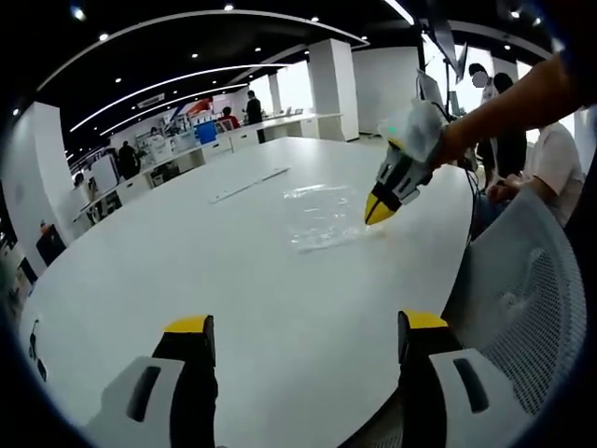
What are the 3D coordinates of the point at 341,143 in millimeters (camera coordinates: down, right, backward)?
(-414, 198, -938)

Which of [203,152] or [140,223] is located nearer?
[140,223]

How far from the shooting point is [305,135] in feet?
10.741

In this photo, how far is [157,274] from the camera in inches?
11.76

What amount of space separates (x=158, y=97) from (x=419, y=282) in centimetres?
690.5

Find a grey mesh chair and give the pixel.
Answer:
(522, 299)

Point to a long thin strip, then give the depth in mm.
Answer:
[247,186], 591 mm

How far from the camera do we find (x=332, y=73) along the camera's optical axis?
346.4 centimetres

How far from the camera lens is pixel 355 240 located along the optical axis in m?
0.323

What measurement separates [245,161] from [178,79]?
545.2cm

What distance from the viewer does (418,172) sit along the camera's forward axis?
9.49 inches

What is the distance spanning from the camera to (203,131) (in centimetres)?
204.9

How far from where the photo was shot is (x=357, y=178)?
535 millimetres

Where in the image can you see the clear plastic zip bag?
(322, 217)

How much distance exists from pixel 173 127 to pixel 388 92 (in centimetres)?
598.9

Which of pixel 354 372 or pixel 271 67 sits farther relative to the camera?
pixel 271 67

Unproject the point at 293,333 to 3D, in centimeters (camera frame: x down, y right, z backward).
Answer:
(12.5, -1.1, -20.1)

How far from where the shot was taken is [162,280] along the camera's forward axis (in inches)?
11.24

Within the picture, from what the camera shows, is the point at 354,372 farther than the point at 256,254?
No

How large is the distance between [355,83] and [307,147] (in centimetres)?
481.5

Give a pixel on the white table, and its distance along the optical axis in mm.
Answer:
(233,271), 296 mm
